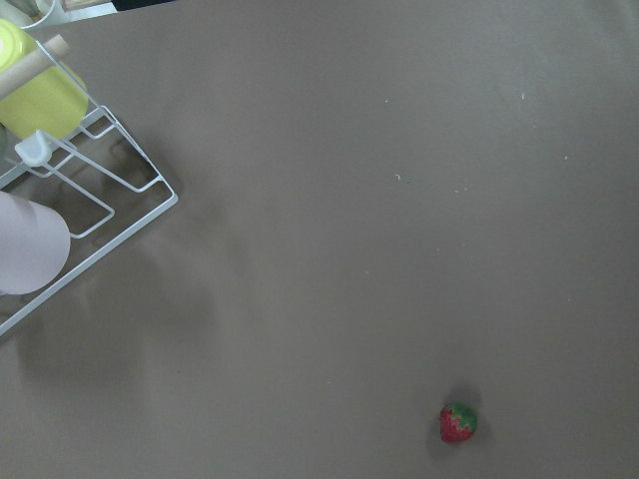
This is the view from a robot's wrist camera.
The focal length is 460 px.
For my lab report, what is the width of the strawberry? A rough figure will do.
Something like 1 inch.
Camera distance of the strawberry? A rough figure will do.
Roughly 15 inches from the viewpoint.
